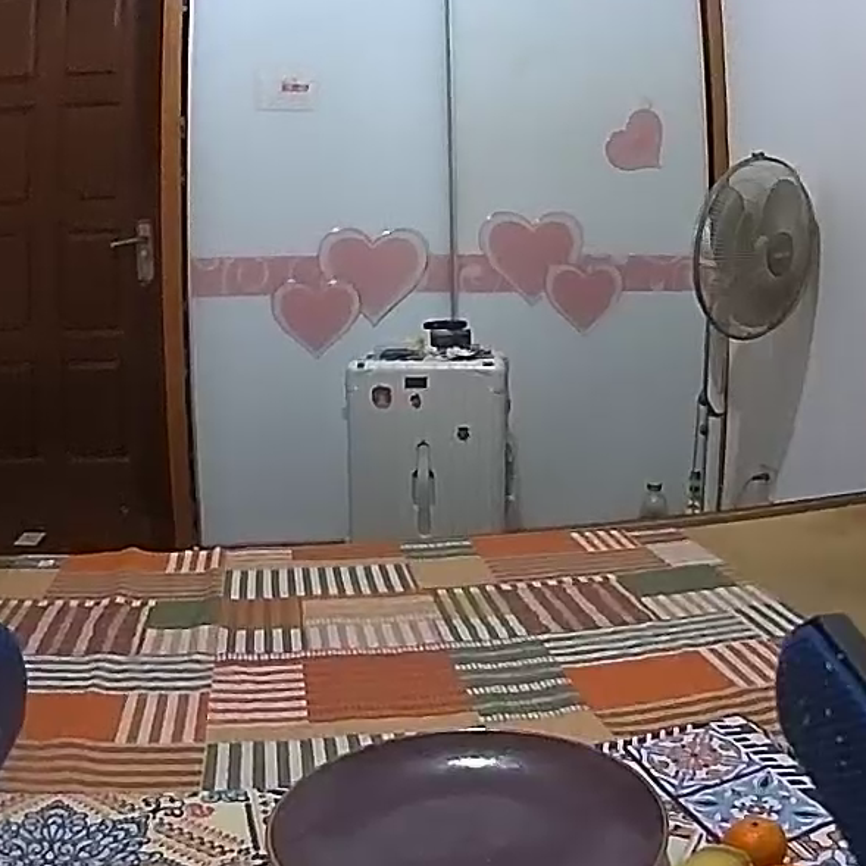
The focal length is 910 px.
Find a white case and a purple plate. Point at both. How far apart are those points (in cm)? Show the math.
White case: pixel (428, 419), depth ≈ 202.1 cm
Purple plate: pixel (469, 838), depth ≈ 41.6 cm
Difference in the image plane ≈ 12.2 cm
Depth difference = 202.1 - 41.6 = 160.5 cm
Straight-line distance = √(difference in the image plane² + depth difference²) = √(12.2² + 160.5²) = 161.0 cm
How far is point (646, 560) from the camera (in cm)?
144.3
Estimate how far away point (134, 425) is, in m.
2.858
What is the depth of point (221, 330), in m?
2.318
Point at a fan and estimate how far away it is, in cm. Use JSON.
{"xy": [754, 234], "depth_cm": 195.6}
